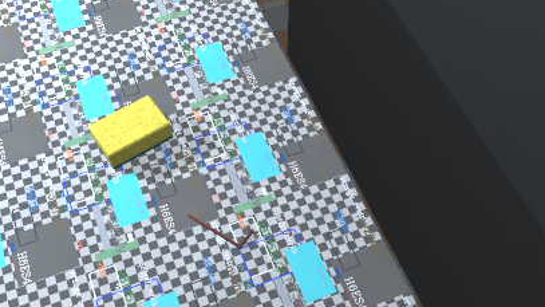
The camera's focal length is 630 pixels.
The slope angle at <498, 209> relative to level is 90 degrees.
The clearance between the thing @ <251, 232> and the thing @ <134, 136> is 4.7 inches.
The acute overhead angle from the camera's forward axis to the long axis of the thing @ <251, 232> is 56 degrees.
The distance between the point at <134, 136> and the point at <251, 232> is 8.2 inches.
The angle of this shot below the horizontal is 57 degrees.
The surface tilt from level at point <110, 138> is 0 degrees.
